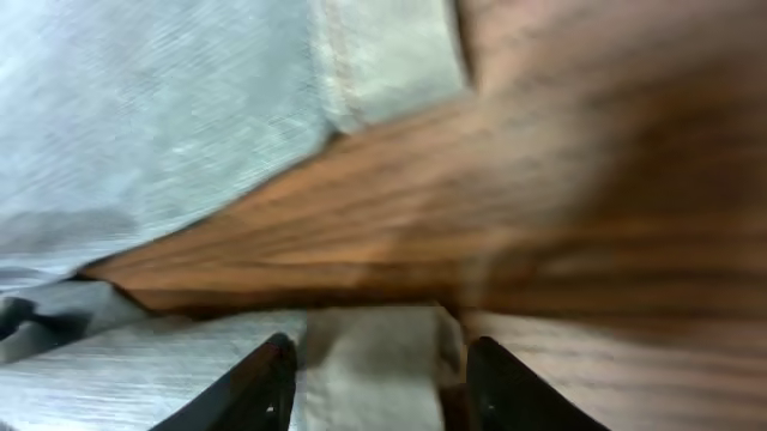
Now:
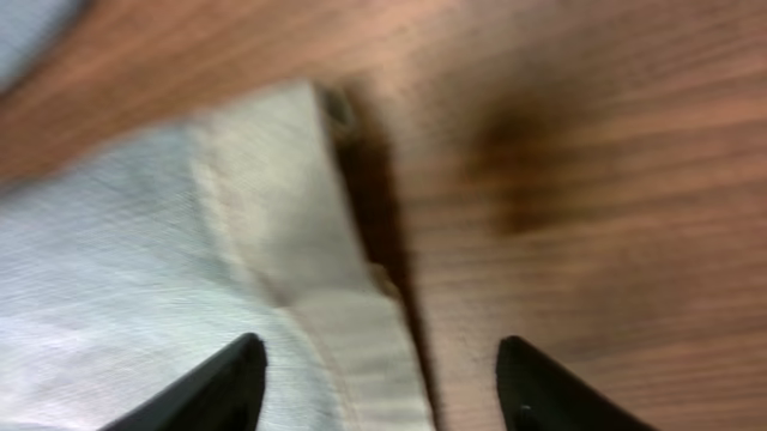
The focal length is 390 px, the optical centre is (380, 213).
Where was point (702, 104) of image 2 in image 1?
out of view
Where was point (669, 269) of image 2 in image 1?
out of view
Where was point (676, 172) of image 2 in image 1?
out of view
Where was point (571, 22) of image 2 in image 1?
out of view
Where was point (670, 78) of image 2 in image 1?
out of view
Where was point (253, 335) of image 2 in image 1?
on the gripper
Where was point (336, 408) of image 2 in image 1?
out of view
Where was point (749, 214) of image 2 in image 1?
out of view
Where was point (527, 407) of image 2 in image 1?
on the gripper
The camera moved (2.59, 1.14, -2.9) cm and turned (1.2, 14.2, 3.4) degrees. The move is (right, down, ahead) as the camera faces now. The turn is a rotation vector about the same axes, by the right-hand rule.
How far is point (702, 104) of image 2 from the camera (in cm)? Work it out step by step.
In image 1: out of view, so can't triangulate
Estimated depth ≈ 10.6 cm
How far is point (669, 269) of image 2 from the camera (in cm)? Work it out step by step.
In image 1: out of view, so can't triangulate
Estimated depth ≈ 11.9 cm
